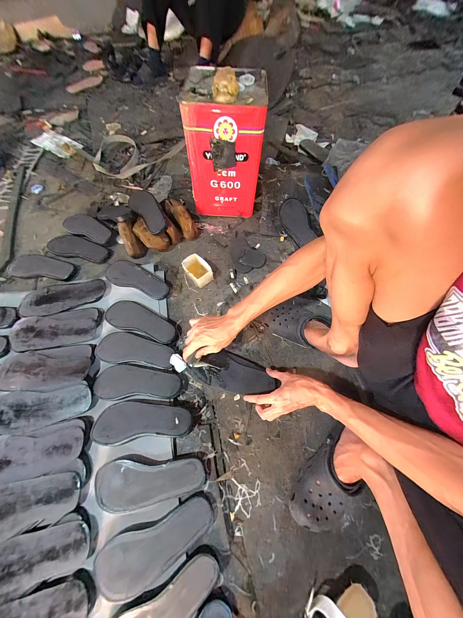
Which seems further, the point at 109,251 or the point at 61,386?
the point at 109,251

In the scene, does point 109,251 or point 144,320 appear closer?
point 144,320

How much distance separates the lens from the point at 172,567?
391mm

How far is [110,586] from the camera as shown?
37.1 cm

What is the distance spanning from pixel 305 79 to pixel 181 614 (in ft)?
6.638

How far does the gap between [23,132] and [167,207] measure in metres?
1.028

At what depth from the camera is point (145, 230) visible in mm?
726

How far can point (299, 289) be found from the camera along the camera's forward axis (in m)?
0.436

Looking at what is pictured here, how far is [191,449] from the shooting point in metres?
0.483

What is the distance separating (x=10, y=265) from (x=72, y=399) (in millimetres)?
590

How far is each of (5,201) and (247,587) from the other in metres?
1.510

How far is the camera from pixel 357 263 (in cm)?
23.2

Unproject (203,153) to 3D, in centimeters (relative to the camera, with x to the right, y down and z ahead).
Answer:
(-8.4, -47.8, 62.9)

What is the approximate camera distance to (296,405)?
17.74 inches

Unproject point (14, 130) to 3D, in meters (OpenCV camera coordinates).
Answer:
(-1.165, -0.957, 1.101)

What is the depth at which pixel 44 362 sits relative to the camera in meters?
0.567

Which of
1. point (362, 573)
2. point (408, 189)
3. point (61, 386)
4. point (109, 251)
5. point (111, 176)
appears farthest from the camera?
point (111, 176)

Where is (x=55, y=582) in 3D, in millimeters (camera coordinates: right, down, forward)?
(-333, 517, 388)

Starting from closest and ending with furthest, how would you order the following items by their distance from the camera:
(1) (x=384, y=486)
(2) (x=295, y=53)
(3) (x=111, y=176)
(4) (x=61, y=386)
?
(1) (x=384, y=486)
(4) (x=61, y=386)
(3) (x=111, y=176)
(2) (x=295, y=53)

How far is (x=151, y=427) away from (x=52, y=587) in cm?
30.1

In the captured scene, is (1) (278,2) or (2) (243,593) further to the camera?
(1) (278,2)

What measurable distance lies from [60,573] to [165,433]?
0.290 metres

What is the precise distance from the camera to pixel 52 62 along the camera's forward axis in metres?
1.477
